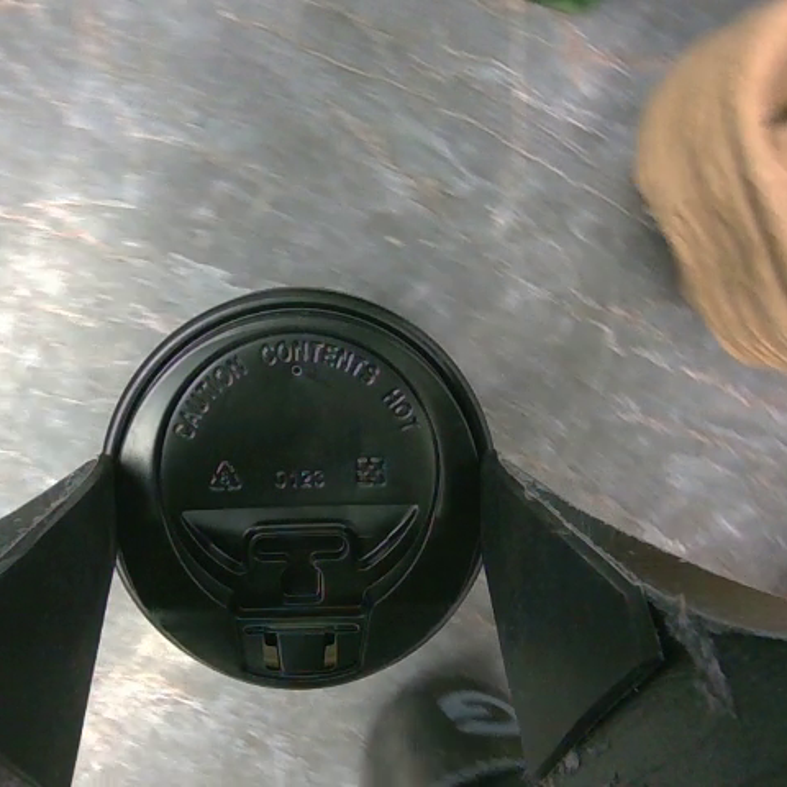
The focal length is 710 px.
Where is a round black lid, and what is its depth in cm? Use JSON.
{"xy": [299, 441], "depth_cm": 14.8}
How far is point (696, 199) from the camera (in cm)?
19.5
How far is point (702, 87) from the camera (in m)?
0.187
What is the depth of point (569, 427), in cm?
26.0
